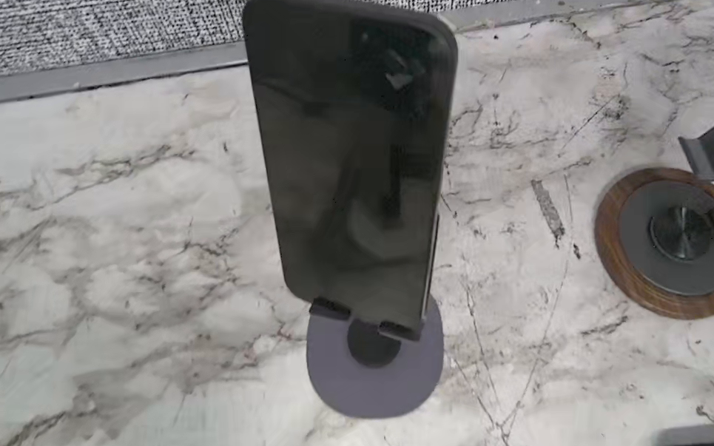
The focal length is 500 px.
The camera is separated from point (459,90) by 36.0 centimetres.
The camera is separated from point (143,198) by 35.4 centimetres.
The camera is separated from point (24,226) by 35.6 centimetres.
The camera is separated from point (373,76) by 15.6 centimetres.
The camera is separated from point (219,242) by 33.6 centimetres.
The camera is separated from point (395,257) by 21.0 centimetres.
